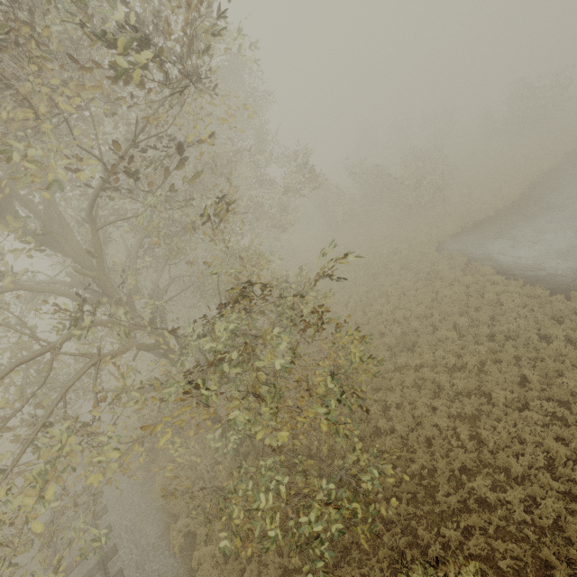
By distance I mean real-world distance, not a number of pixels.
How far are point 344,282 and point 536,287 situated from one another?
416 inches

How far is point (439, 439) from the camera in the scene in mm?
10336

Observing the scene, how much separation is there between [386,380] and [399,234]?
48.5 ft

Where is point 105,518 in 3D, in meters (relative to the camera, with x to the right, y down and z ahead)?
(-7.56, 9.49, 11.88)

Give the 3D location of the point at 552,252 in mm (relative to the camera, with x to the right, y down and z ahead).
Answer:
(14882, -2010, 16281)

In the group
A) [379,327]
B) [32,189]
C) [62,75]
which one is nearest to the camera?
[32,189]

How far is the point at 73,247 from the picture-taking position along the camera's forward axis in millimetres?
8156

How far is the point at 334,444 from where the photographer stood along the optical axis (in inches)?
444

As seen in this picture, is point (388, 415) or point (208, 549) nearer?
point (208, 549)

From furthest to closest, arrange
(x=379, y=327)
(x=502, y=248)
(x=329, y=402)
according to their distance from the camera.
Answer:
(x=502, y=248), (x=379, y=327), (x=329, y=402)

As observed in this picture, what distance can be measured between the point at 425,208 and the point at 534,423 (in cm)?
2011

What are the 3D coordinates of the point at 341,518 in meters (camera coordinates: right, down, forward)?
(1.14, 4.99, 6.25)

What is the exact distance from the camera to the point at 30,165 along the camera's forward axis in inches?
160

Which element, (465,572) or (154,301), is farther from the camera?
(154,301)

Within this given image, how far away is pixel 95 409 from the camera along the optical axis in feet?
20.1

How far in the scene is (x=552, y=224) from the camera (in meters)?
18.2

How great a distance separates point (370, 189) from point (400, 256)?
1031 centimetres

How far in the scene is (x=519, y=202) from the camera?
21.7 metres

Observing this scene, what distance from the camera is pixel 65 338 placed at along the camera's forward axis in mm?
6781

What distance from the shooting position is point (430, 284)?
1762 centimetres

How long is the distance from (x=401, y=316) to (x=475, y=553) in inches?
394

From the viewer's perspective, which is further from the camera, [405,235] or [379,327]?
[405,235]
